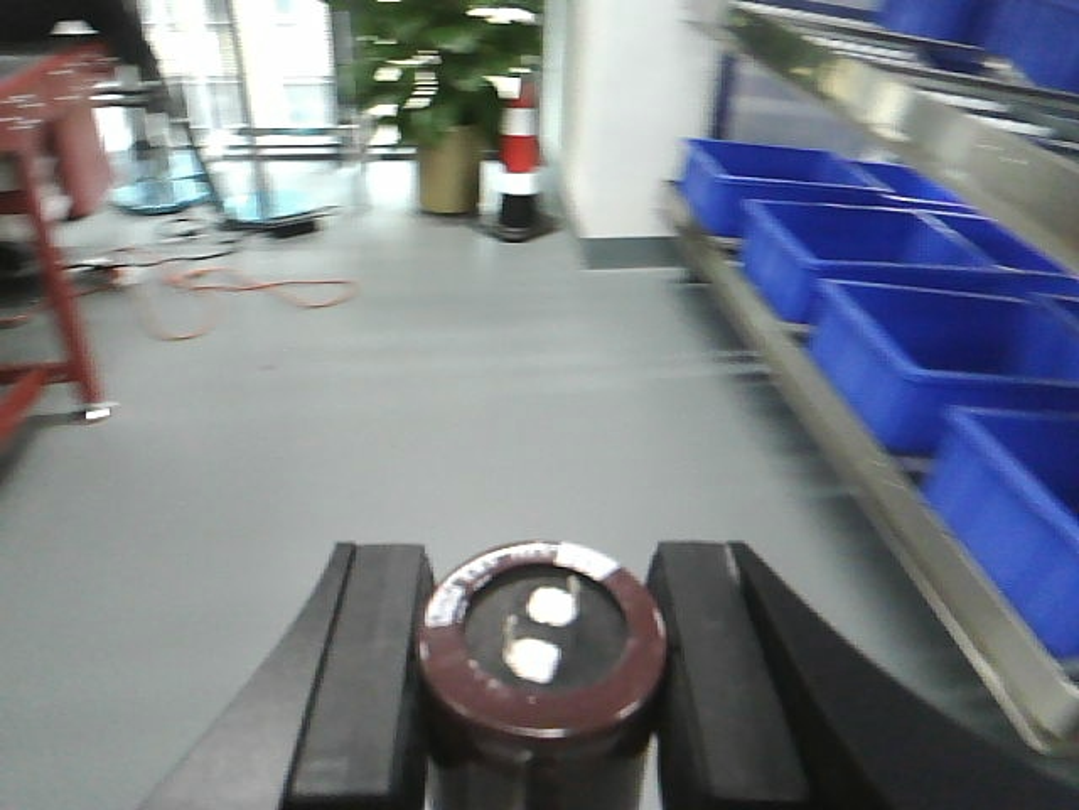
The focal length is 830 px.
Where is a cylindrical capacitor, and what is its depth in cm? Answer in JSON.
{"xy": [542, 637], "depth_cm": 10.5}
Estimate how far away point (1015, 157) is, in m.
1.07
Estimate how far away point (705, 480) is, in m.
1.80
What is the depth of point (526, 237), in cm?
279.8
